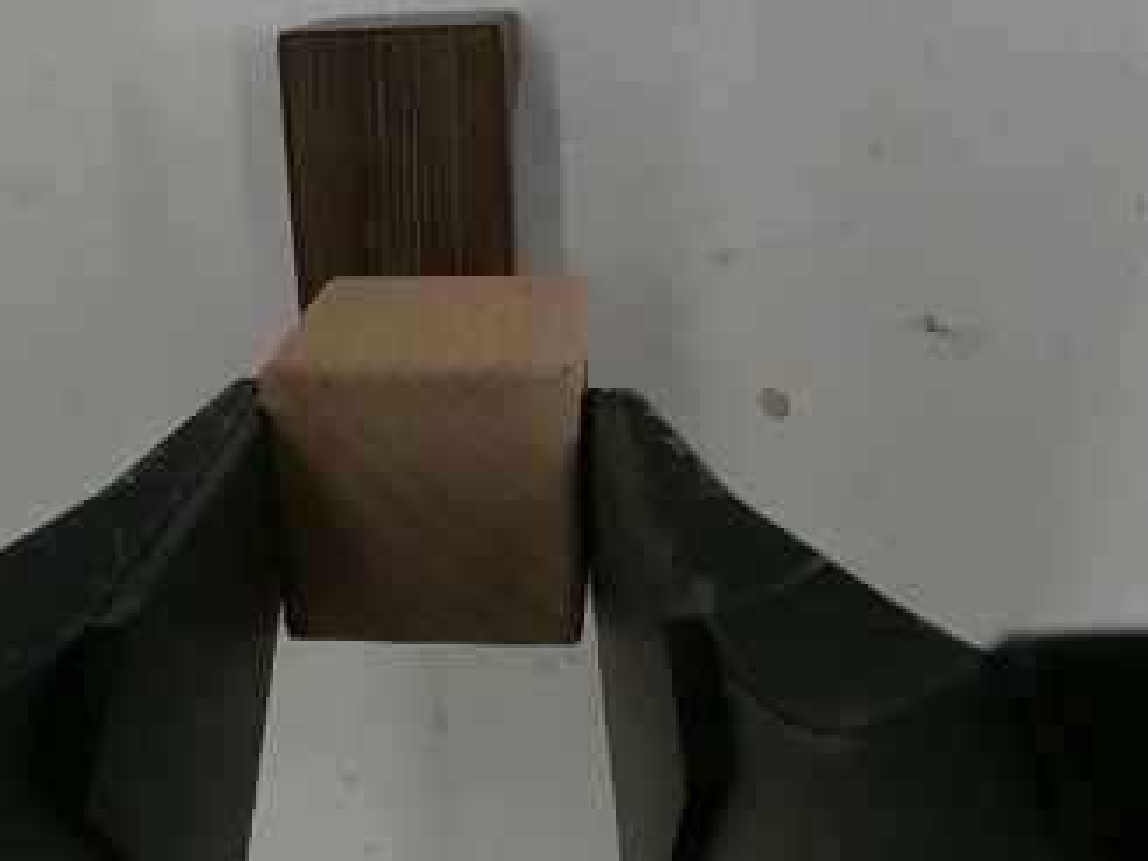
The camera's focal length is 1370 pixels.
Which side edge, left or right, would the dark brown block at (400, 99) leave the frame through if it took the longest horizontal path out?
right
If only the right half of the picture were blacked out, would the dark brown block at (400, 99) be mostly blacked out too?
no
